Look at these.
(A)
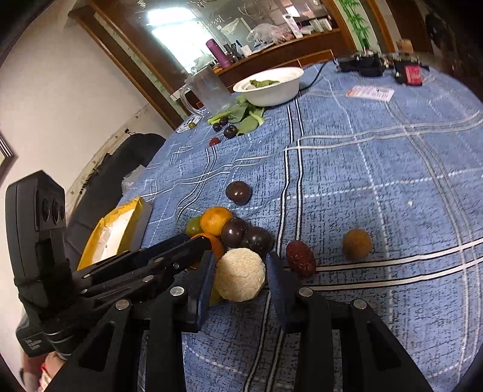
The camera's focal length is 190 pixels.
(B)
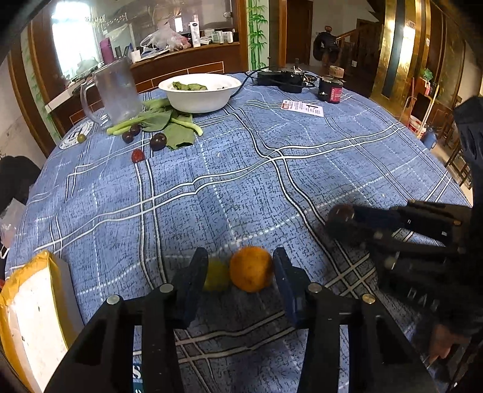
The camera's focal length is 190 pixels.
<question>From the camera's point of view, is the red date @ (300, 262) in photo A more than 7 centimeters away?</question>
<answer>yes</answer>
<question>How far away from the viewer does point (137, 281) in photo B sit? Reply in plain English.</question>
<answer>13.3 centimeters from the camera.</answer>
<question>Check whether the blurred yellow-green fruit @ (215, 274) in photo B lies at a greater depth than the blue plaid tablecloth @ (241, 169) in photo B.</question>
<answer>no</answer>
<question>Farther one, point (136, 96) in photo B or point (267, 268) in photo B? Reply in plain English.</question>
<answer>I'd go with point (136, 96) in photo B.</answer>
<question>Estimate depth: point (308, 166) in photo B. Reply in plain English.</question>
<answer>Close to 21.3 centimeters.</answer>
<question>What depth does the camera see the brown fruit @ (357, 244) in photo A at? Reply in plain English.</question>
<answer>Around 9.8 centimeters.</answer>
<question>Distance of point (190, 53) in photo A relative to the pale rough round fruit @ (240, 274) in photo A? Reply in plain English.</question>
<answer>It comes to 157.8 centimeters.</answer>
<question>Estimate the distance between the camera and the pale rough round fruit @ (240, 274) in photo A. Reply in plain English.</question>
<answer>Roughly 11.3 centimeters.</answer>
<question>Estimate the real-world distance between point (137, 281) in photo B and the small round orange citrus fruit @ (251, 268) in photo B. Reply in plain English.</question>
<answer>Best guess: 10.1 centimeters.</answer>
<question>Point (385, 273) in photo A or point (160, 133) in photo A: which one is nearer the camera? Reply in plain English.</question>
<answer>Point (385, 273) in photo A is nearer.</answer>
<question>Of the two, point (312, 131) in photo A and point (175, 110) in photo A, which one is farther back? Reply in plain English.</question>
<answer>Point (175, 110) in photo A lies farther out.</answer>
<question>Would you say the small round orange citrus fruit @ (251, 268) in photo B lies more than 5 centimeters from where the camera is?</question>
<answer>yes</answer>
